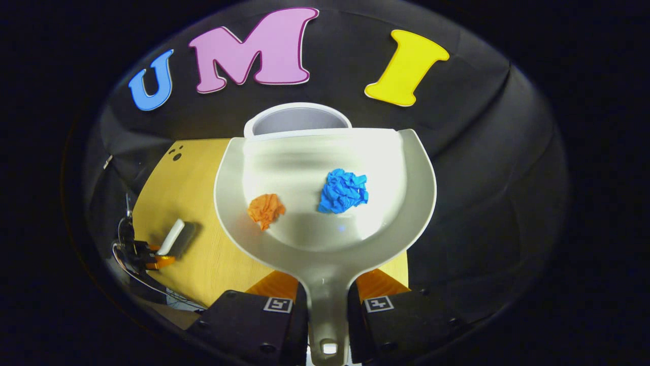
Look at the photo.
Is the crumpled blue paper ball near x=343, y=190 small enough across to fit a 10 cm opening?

yes

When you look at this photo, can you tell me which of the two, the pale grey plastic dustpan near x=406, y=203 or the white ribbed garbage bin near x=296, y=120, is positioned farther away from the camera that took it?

the white ribbed garbage bin

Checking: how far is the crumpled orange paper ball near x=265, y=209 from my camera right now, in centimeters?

16.5 cm

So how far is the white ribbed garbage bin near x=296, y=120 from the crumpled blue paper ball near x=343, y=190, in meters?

0.314 m

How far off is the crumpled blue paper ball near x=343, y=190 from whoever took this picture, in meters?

0.162 m

